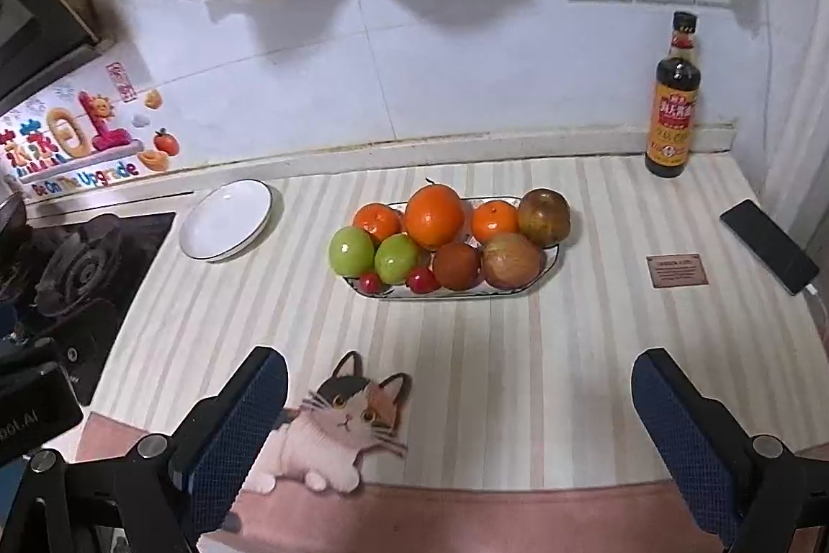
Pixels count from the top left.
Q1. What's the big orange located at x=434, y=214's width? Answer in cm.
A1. 7.5 cm, roughly.

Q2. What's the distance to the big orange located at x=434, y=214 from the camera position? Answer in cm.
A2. It's roughly 52.6 cm from the lens.

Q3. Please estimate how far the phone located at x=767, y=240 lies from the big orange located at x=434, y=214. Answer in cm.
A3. Approximately 44.6 cm.

